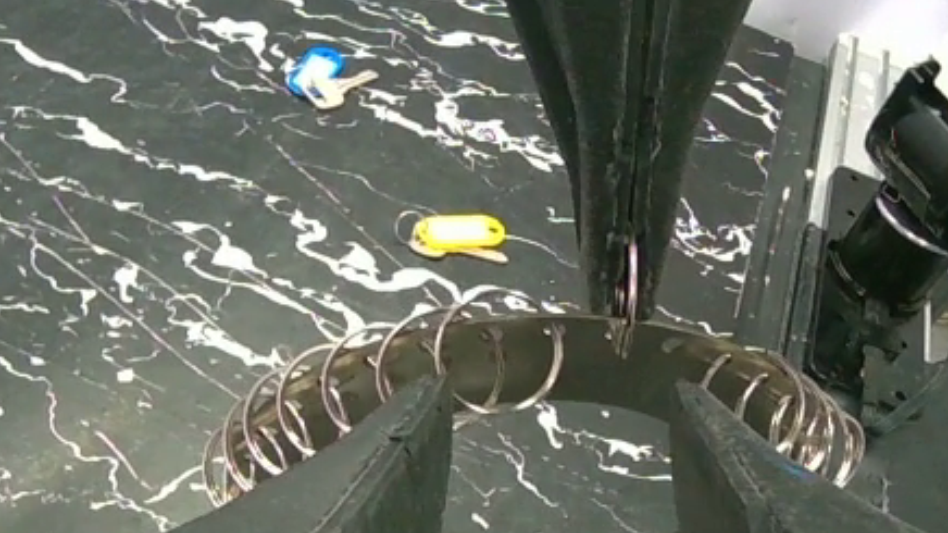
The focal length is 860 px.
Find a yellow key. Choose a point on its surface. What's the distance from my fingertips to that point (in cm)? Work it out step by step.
Where the fingertips would meet: at (558, 398), depth ≈ 14.9 cm
Yellow key: at (459, 231), depth ≈ 46.7 cm
Ahead = object depth - fingertip depth = 46.7 - 14.9 = 31.8 cm
Right of the fingertips ≈ -5.8 cm
Down from the fingertips ≈ -5.2 cm
Distance = √(ahead² + right² + down²) = √(31.8² + (-5.8)² + (-5.2)²) = 32.7 cm
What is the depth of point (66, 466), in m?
0.34
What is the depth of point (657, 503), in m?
0.40
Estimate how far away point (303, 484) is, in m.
0.09
